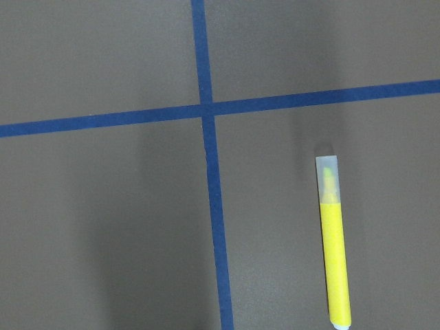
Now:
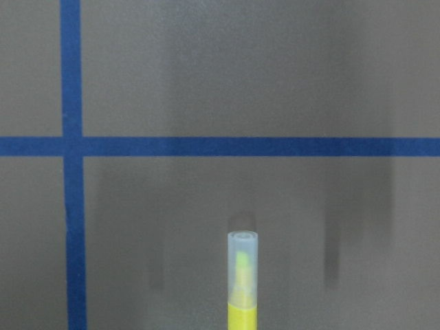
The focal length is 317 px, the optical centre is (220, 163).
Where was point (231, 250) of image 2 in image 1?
[319, 167]
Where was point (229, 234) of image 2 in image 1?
[317, 158]
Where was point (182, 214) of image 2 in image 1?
[282, 147]
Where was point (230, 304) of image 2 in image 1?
[322, 203]
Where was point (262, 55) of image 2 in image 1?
[326, 35]
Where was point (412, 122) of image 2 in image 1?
[437, 67]
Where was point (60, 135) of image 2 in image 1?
[199, 103]
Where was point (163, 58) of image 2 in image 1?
[261, 45]
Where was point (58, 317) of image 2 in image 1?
[205, 225]
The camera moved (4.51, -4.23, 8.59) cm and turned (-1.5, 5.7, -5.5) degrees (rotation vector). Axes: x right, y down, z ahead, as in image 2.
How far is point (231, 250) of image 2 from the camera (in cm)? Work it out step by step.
Same point in image 1: (319, 167)
Lens distortion: small
With the camera's turn undone = (319, 167) rotated by (1.5, -5.7, 5.5) degrees = (285, 166)
Disparity in y = 166 - 250 = -84 px
Pixels from centre = 166 - 163 = 3 px
Depth = (focal length * move down - pixels from centre * move ahead) / disparity = (317 * (-4.23) - 3 * 8.59) / (-84) = (-1340.91 - 25.77) / (-84) = -1366.68 / (-84) = 16.3 cm
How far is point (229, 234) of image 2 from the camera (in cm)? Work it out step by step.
Same point in image 1: (317, 158)
Lens distortion: small
With the camera's turn undone = (317, 158) rotated by (1.5, -5.7, 5.5) degrees = (284, 158)
Disparity in y = 158 - 234 = -76 px
Pixels from centre = 158 - 163 = -5 px
Depth = (focal length * move down - pixels from centre * move ahead) / disparity = (317 * (-4.23) - (-5) * 8.59) / (-76) = (-1340.91 - (-42.95)) / (-76) = -1297.96 / (-76) = 17.1 cm
